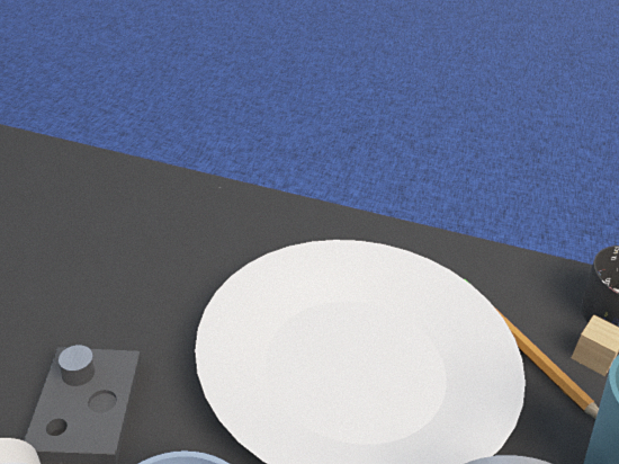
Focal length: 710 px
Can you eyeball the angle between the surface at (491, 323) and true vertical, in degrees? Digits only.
61

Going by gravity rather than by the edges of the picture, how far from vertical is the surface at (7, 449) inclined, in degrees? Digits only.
57

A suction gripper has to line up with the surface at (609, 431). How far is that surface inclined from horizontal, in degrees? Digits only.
83

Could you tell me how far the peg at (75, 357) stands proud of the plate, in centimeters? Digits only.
1.4

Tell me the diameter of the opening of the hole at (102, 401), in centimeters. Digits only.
1.6

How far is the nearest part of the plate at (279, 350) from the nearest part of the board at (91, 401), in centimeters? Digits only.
3.9

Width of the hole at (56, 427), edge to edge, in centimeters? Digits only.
1.2

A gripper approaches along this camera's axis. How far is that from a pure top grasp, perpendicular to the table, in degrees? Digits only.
51

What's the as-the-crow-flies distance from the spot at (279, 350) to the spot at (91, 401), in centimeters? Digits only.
12.0

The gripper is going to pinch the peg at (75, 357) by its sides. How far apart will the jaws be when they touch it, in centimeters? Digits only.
1.9

